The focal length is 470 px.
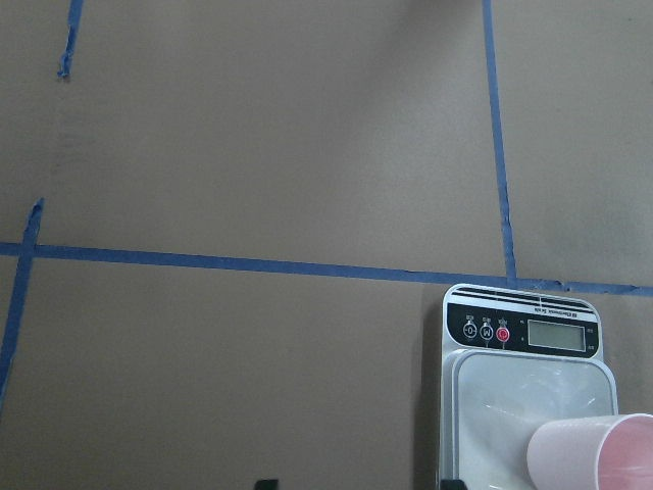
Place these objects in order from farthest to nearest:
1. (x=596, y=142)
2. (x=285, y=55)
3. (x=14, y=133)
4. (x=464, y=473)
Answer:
(x=596, y=142)
(x=285, y=55)
(x=14, y=133)
(x=464, y=473)

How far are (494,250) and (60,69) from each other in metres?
0.405

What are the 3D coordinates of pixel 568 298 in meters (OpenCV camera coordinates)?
(0.212, 0.044, 0.415)

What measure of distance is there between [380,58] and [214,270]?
0.852 feet

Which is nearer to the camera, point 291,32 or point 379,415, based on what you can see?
point 379,415

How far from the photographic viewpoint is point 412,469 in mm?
370

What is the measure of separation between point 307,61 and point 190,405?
1.036ft

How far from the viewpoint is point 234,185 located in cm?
39.8

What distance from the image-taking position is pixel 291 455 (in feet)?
1.161

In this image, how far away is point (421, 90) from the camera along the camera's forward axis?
0.462m

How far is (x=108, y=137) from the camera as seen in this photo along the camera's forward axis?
0.386m

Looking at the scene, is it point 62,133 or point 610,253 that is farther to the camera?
point 610,253

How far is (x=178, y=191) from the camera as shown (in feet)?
1.269

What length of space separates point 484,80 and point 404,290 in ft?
0.783

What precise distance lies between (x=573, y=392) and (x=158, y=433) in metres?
0.321

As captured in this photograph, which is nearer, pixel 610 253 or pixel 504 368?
pixel 504 368

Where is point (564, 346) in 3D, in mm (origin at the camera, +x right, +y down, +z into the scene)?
(202, 84, 403)

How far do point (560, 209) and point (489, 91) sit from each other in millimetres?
138

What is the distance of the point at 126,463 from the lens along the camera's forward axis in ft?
1.083

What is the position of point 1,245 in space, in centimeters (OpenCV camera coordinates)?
(-24.0, -0.2, 34.9)

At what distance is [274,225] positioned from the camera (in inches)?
15.62

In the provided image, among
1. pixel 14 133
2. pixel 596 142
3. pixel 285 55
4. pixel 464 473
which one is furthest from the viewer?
pixel 596 142

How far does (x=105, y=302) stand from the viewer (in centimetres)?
35.4
